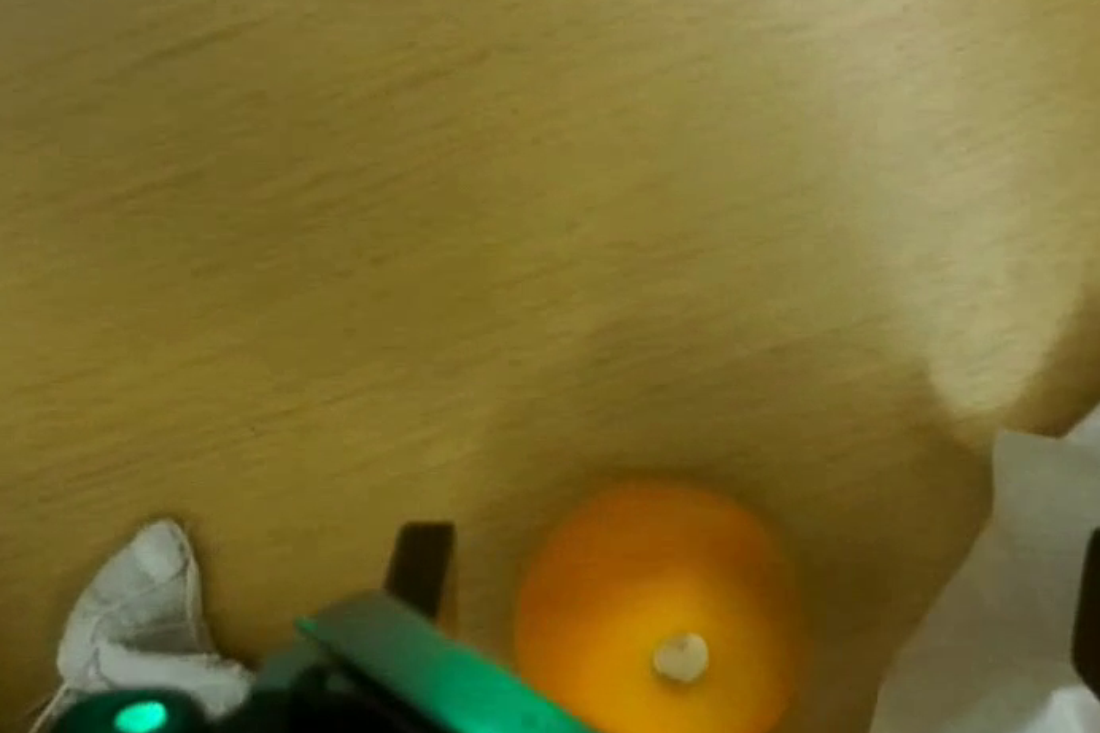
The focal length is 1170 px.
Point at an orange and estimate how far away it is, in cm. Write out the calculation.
Pixel: (655, 633)
Edges: (545, 540), (793, 695)
Span in pixels = sqrt((793 - 545)^2 + (695 - 540)^2) = 292 px
Physical span: about 7.3 cm
Depth = focal length * physical span / span in pixels = 1170 * 7.3 / 292 = 29.2 cm
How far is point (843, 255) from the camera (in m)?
0.31
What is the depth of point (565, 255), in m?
0.31
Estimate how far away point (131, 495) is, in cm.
32.2
